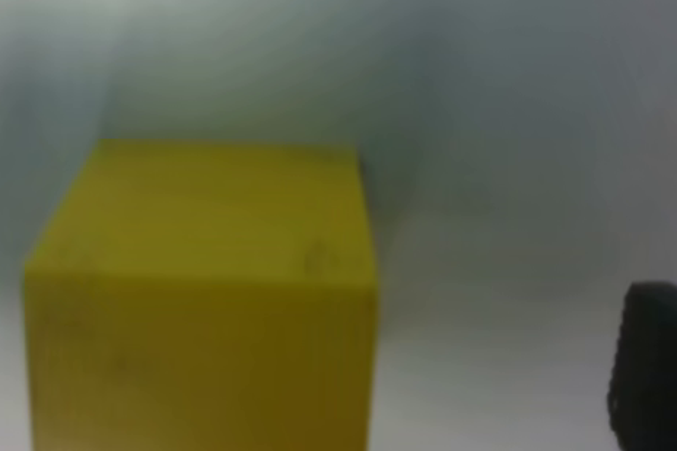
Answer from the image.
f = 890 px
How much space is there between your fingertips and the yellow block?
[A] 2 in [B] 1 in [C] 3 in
B
